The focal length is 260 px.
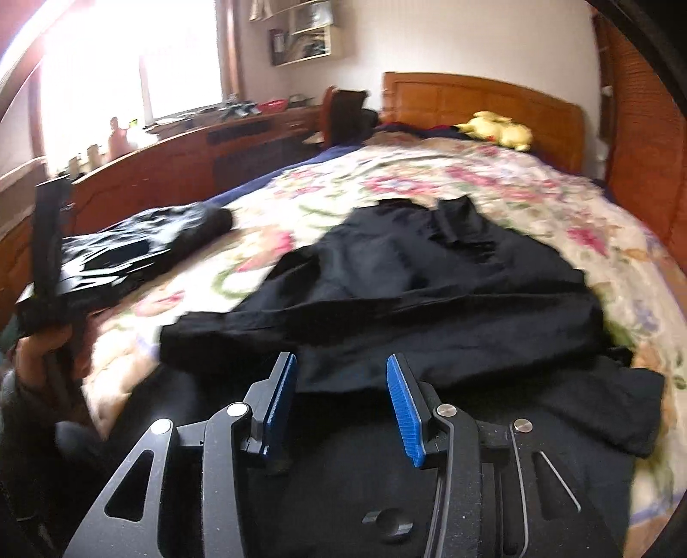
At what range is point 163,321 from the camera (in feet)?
0.97

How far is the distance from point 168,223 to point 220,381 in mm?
422

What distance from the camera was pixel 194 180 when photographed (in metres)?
1.02

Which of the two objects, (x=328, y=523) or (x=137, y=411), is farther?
(x=137, y=411)

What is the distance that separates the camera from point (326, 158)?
99.7 cm

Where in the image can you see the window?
(129, 60)

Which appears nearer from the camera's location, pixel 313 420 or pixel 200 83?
pixel 313 420

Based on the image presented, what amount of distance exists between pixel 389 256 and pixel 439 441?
1.058 ft

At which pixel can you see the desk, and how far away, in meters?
[180,159], 0.918 meters

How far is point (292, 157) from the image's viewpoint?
1559 mm

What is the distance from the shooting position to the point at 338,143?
4.061 feet

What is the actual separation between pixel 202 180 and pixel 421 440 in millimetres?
1326

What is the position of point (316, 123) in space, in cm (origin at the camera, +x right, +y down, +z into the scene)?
(-16.8, -118.8, 161.9)

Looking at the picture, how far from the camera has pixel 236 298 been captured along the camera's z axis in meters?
0.34

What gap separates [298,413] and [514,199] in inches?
29.95

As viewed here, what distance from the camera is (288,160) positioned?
154.3 cm

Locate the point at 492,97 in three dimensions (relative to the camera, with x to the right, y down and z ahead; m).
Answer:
(0.941, -1.216, 1.135)

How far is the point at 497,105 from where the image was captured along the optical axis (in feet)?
3.76

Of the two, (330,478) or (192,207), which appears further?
(192,207)
